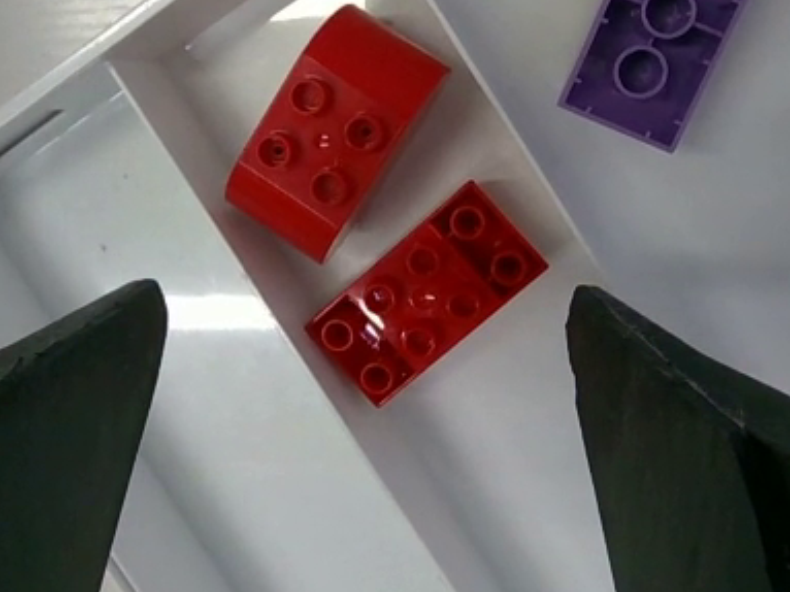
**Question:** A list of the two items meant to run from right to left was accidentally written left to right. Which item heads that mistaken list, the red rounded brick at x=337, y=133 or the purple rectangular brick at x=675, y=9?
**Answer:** The red rounded brick.

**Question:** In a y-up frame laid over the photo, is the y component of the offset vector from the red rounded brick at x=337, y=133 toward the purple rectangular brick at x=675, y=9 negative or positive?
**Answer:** Positive.

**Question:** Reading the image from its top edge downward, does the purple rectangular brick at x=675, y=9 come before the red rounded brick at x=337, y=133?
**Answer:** Yes.

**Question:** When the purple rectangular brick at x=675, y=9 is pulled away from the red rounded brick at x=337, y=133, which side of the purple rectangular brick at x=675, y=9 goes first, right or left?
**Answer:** Right.

